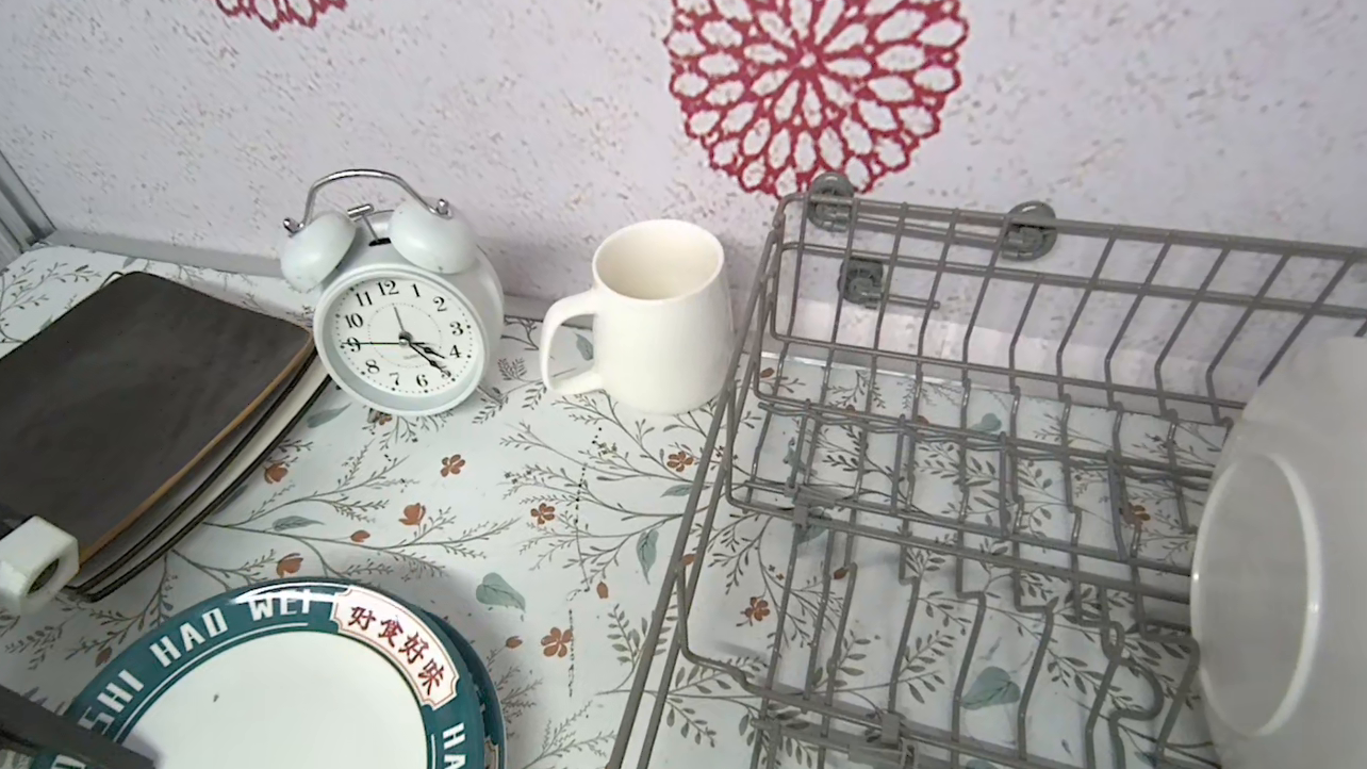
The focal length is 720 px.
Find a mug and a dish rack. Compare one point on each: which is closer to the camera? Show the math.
Mug: pixel (658, 309), depth ≈ 41.4 cm
Dish rack: pixel (913, 633), depth ≈ 37.1 cm
Compare the depths: 37.1 < 41.4
Answer: dish rack
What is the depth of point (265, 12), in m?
0.490
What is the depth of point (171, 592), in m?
0.415
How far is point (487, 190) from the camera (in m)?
0.544
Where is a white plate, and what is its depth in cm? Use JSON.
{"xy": [1339, 575], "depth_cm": 23.4}
